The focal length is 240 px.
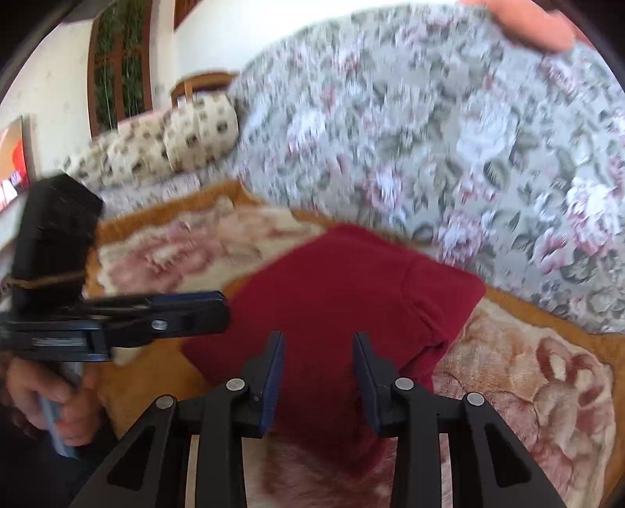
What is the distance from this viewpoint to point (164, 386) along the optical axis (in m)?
0.179

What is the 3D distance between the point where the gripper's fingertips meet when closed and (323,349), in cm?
2.5

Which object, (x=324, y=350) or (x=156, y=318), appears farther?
(x=324, y=350)

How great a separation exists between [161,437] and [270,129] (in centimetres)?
66.2

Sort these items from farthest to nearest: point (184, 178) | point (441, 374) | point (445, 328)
point (184, 178)
point (441, 374)
point (445, 328)

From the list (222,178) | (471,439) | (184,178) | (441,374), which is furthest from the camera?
(222,178)

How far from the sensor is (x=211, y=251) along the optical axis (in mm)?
371

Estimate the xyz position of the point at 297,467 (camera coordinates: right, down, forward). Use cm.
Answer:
(-1.2, 13.1, 12.7)

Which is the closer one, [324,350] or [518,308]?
[324,350]

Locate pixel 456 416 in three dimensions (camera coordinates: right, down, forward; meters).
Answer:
(0.048, 0.047, 0.061)

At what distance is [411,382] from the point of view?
0.243 feet

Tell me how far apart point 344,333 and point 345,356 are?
0.74 inches

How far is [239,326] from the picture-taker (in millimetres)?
187

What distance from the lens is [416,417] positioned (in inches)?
2.27

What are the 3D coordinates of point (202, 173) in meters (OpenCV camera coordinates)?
(-0.322, -0.298, 0.597)

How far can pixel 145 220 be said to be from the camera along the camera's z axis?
1.554ft

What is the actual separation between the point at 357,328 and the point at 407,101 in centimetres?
41.2

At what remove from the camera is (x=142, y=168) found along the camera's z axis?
1.520 feet

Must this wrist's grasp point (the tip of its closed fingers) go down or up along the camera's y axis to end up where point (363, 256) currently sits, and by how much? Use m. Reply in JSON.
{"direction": "up", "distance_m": 0.057}

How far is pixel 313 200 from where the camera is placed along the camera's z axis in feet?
1.598

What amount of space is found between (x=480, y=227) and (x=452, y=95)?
0.233 metres

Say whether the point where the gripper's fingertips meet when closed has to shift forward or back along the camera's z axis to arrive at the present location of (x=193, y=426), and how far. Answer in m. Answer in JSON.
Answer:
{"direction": "back", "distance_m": 0.068}

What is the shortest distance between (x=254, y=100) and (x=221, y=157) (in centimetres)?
20.6

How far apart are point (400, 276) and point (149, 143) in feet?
2.183

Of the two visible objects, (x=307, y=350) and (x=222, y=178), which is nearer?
(x=307, y=350)

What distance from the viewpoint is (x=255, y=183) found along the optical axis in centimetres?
59.7

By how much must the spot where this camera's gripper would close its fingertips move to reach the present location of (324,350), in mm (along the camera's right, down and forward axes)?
(6, 11, 21)
